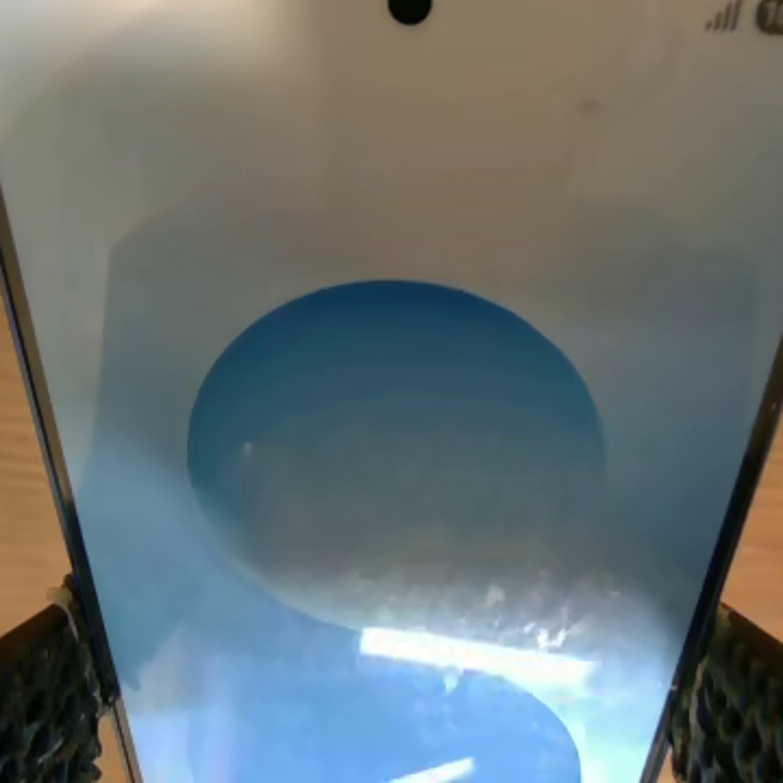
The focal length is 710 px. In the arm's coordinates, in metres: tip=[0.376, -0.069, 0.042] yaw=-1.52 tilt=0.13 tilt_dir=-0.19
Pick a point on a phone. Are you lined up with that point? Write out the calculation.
Phone: pixel (416, 568)
Where the gripper would land: (392, 642)
Gap right in the picture ~ 0.003 m
Gap up in the picture ~ 0.018 m
Picture right, in the arm's axes = (cos(yaw), sin(yaw)) = (cos(-1.52), sin(-1.52)) = (0.051, -0.999)
Picture up, in the arm's axes = (-sin(yaw), cos(yaw)) = (0.999, 0.051)
Move = gap right * picture right + gap up * picture up = 0.003 * (0.051, -0.999) + 0.018 * (0.999, 0.051) = (0.018, -0.002) m
Goal = tip + move = (0.376, -0.069) + (0.018, -0.002) = (0.394, -0.071) m
Distance to move = sqrt(0.018**2 + (-0.002)**2) = 0.018 m
Lined up (within 0.02 m)? 0.018 < 0.02, so yes
